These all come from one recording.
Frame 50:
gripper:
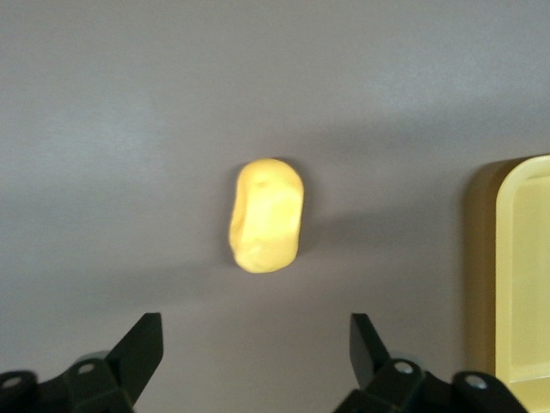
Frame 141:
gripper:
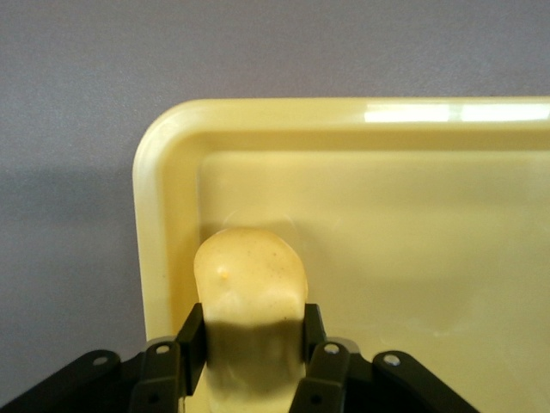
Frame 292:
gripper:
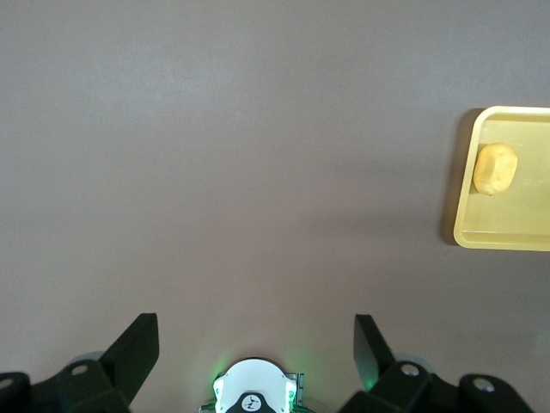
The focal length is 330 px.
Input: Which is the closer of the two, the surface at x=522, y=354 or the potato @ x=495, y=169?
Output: the potato @ x=495, y=169
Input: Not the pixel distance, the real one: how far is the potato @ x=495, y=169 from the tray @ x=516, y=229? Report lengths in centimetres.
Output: 14.6 cm
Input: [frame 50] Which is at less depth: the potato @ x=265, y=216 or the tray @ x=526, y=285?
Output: the potato
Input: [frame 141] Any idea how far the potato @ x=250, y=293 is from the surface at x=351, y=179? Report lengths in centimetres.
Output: 8.8 cm
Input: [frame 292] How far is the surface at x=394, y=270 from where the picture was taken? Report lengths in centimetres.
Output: 67.5 cm
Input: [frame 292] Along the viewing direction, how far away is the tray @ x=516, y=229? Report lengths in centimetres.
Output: 64.2 cm
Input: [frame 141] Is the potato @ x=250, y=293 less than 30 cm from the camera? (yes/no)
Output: yes
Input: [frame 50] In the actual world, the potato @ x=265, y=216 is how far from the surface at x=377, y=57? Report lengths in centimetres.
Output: 16.5 cm
